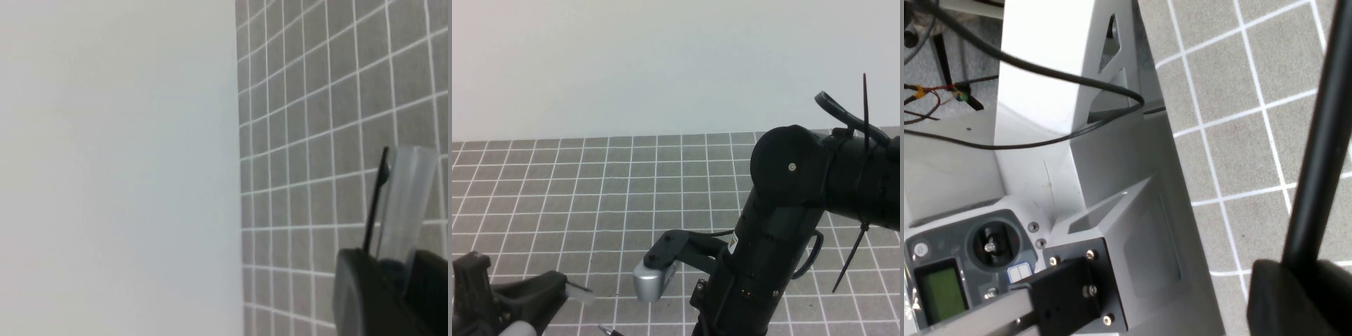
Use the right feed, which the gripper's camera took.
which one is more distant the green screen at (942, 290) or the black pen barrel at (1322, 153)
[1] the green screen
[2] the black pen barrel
[1] the green screen

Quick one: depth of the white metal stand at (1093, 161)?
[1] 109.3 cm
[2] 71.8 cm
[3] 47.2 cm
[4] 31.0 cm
[3] 47.2 cm

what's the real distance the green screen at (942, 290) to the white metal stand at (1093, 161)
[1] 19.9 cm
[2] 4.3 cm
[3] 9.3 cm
[1] 19.9 cm

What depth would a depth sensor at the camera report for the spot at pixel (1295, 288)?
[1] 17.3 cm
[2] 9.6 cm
[2] 9.6 cm

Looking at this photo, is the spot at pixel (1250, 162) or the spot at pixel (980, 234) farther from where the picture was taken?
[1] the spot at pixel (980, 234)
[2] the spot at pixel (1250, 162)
[1] the spot at pixel (980, 234)

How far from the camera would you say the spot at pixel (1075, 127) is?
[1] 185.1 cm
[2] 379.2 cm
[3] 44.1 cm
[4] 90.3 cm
[3] 44.1 cm

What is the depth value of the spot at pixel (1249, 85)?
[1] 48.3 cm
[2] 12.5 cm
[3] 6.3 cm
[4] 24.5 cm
[4] 24.5 cm

